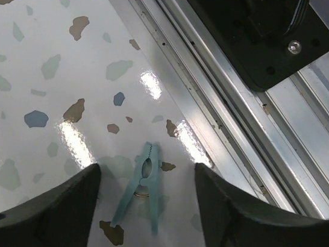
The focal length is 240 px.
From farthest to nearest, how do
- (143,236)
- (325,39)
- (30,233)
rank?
(325,39)
(143,236)
(30,233)

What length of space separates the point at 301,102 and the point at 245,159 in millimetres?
59

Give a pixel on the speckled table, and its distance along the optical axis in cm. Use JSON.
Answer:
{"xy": [19, 102], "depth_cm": 15.7}

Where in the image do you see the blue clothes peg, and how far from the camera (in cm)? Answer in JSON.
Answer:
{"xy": [153, 190], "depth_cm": 14.4}

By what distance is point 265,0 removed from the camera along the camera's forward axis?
164 millimetres

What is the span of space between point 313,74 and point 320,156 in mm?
59

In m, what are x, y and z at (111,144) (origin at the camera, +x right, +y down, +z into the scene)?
(-0.036, 0.014, 0.156)

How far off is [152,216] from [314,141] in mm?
123

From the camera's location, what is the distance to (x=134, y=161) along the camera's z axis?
0.155 metres

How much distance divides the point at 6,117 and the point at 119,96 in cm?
7.6

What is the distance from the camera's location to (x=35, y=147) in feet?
0.500

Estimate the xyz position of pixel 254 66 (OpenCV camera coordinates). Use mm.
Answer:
(61, -39, 161)

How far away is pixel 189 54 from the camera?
178 millimetres

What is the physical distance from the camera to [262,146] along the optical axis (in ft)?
0.539

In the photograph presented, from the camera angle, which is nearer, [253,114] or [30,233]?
[30,233]

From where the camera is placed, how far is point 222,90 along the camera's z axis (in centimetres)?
17.3

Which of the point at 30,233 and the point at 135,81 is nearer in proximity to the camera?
the point at 30,233

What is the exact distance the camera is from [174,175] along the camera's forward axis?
0.155 m

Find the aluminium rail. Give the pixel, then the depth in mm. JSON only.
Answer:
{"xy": [253, 144], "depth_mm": 165}

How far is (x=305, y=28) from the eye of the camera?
0.167m
